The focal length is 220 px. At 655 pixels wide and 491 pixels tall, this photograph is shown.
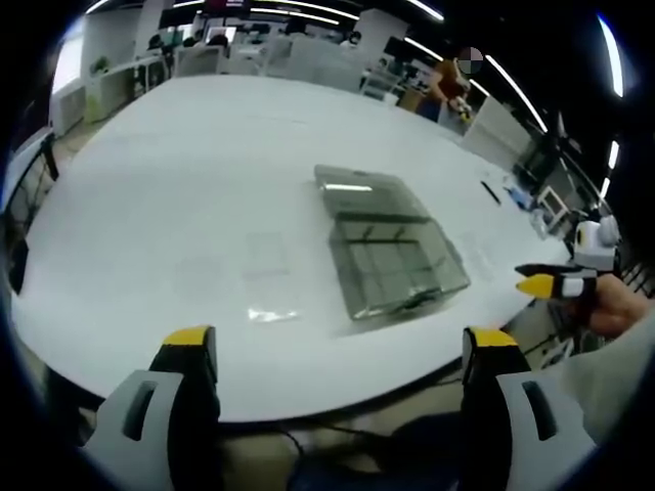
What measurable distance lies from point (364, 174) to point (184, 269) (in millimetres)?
306

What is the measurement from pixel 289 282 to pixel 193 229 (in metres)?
0.137

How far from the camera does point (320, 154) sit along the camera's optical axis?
415 mm

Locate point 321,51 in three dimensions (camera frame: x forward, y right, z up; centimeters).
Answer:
(89.8, -8.5, 105.9)

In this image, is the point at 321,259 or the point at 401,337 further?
the point at 321,259

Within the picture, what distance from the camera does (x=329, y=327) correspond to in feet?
0.681

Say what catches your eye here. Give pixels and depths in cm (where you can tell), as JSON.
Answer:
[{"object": "clear fixture box", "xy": [388, 244]}, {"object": "white table", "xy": [184, 174], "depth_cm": 27.6}]

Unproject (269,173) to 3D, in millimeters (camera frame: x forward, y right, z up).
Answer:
(332, -109, 105)

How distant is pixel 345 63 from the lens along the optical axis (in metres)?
0.989

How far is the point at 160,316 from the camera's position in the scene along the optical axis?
152mm

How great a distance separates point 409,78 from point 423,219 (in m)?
4.599

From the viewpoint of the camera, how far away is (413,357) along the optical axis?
0.683 ft

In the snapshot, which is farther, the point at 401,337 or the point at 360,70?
the point at 360,70

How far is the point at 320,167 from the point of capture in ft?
1.073

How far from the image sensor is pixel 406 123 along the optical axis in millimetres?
845

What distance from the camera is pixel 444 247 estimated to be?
28.3 centimetres

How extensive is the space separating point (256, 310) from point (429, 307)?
0.211m

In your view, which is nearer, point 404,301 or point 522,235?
point 404,301
